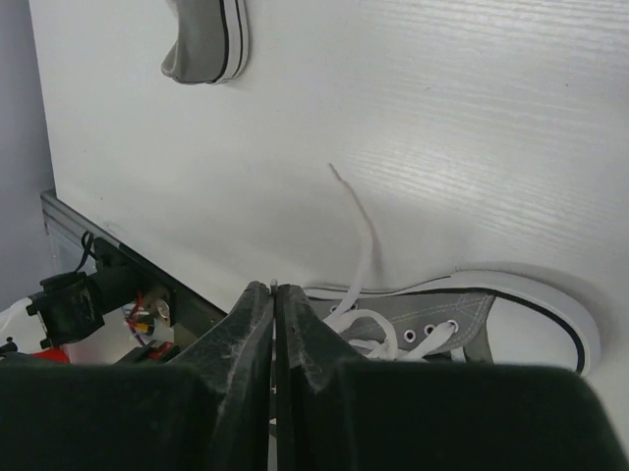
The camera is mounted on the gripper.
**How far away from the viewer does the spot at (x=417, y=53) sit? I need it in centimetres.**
29cm.

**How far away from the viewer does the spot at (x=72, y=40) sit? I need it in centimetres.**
54cm.

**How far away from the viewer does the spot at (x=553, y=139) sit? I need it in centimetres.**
27cm.

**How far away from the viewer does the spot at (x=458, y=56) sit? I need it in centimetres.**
28cm.

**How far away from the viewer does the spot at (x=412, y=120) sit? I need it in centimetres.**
31cm.

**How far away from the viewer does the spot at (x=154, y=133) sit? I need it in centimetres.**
49cm.

